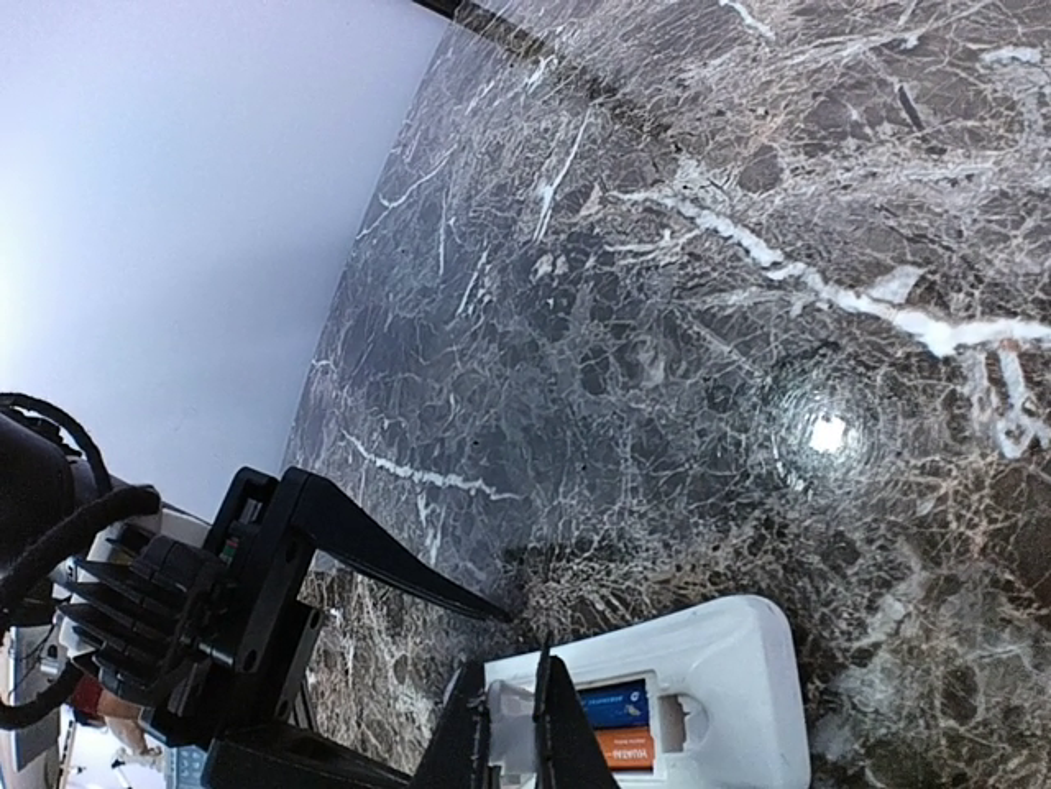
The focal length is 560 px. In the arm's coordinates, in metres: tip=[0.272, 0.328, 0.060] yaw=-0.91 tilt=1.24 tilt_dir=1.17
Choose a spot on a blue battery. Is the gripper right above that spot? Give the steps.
Blue battery: pixel (614, 705)
Spot straight below the gripper: (634, 678)
Error right in the picture ≈ -0.004 m
Error up in the picture ≈ -0.006 m
Picture right, in the arm's axes = (cos(yaw), sin(yaw)) = (cos(-0.91), sin(-0.91)) = (0.614, -0.790)
Picture up, in the arm's axes = (-sin(yaw), cos(yaw)) = (0.790, 0.614)
Move = error right × picture right + error up × picture up = -0.004 × (0.614, -0.790) + (-0.006) × (0.790, 0.614) = (-0.007, -0.001) m
Target = tip + move = (0.272, 0.328) + (-0.007, -0.001) = (0.265, 0.327) m
Length of the move = √((-0.007)² + (-0.001)²) = 0.007 m
Lined up (within 0.02 m)? 0.007 < 0.02, so yes
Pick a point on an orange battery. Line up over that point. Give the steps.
Orange battery: pixel (626, 747)
Spot straight below the gripper: (634, 678)
Error right in the picture ≈ 0.000 m
Error up in the picture ≈ -0.015 m
Picture right, in the arm's axes = (cos(yaw), sin(yaw)) = (cos(-0.91), sin(-0.91)) = (0.614, -0.790)
Picture up, in the arm's axes = (-sin(yaw), cos(yaw)) = (0.790, 0.614)
Move = error right × picture right + error up × picture up = 0.000 × (0.614, -0.790) + (-0.015) × (0.790, 0.614) = (-0.012, -0.009) m
Target = tip + move = (0.272, 0.328) + (-0.012, -0.009) = (0.260, 0.319) m
Length of the move = √((-0.012)² + (-0.009)²) = 0.015 m
Lined up to begin with (within 0.02 m)? 0.015 < 0.02, so yes
